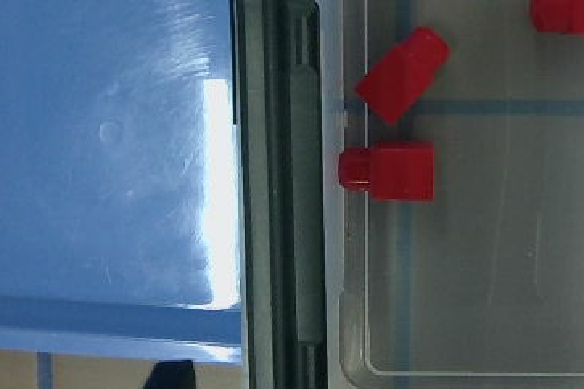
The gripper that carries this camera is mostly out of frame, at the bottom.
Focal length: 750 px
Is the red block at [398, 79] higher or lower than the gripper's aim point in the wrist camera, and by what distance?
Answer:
4.2 centimeters up
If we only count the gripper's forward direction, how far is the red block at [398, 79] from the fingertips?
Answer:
27.3 centimeters
